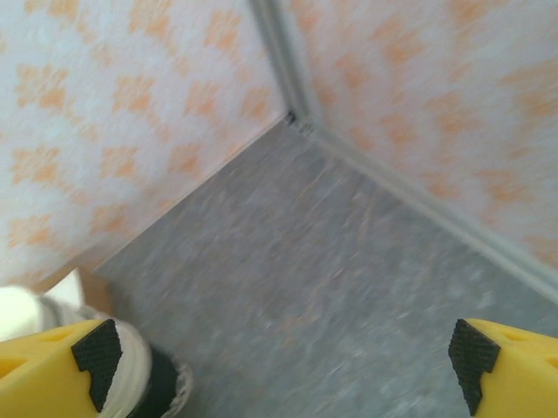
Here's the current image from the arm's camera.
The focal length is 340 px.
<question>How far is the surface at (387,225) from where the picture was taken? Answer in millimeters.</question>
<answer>407 millimeters.</answer>
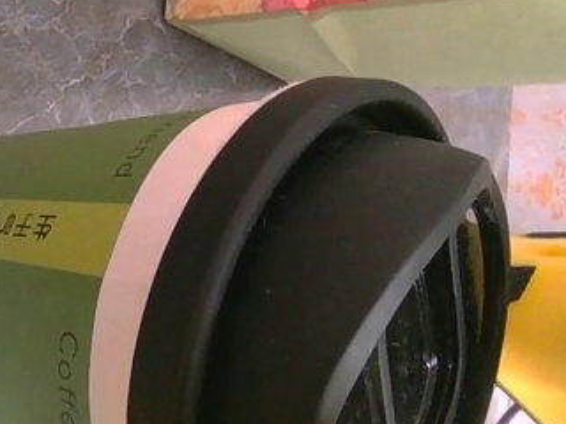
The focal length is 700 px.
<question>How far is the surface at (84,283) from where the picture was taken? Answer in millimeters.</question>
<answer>92 millimeters.</answer>
